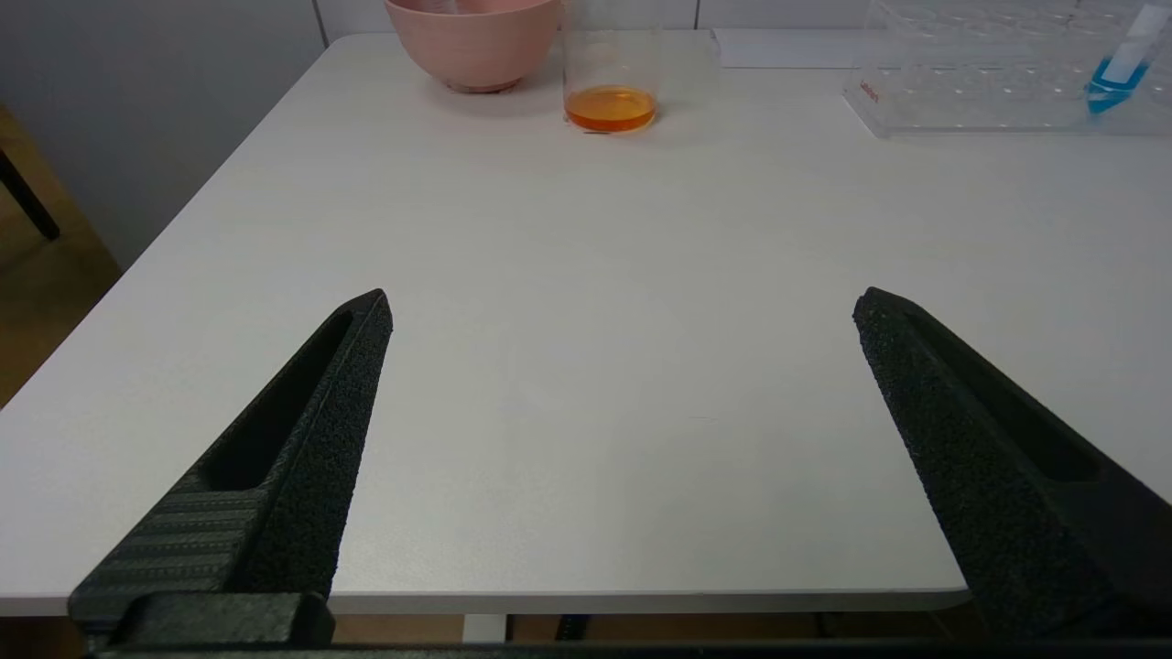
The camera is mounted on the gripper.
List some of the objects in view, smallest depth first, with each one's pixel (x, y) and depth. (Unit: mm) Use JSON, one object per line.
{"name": "tube with blue liquid", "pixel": [1119, 73], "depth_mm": 416}
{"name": "glass with orange liquid", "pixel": [612, 52], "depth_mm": 425}
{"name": "pink bowl", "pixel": [489, 47], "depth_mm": 459}

